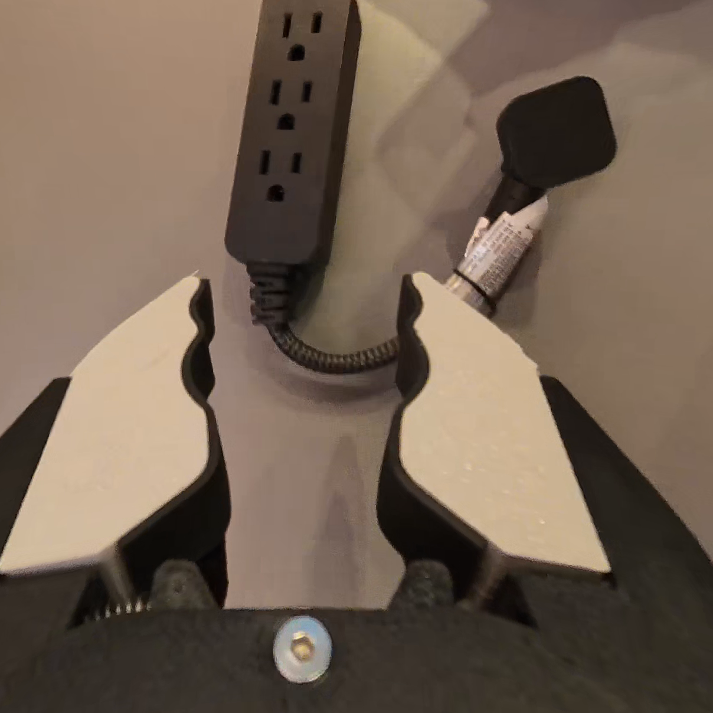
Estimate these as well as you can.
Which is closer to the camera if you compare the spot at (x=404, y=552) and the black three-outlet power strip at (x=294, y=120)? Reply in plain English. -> Depth-wise, of the spot at (x=404, y=552) and the black three-outlet power strip at (x=294, y=120), the nearer is the spot at (x=404, y=552).
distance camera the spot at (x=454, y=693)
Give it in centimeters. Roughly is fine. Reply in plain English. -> Measured from the camera, the spot at (x=454, y=693) is 5 centimeters away.
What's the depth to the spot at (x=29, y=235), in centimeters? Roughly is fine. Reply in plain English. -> The camera sees the spot at (x=29, y=235) at a depth of 19 centimeters.
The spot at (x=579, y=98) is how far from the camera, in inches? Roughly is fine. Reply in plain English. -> The distance from the camera to the spot at (x=579, y=98) is 6 inches.
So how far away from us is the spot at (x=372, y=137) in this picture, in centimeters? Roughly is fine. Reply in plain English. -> The spot at (x=372, y=137) is at a depth of 21 centimeters.
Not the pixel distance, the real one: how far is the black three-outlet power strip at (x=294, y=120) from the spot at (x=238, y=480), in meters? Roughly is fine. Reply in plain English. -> The distance of the black three-outlet power strip at (x=294, y=120) from the spot at (x=238, y=480) is about 0.15 meters.
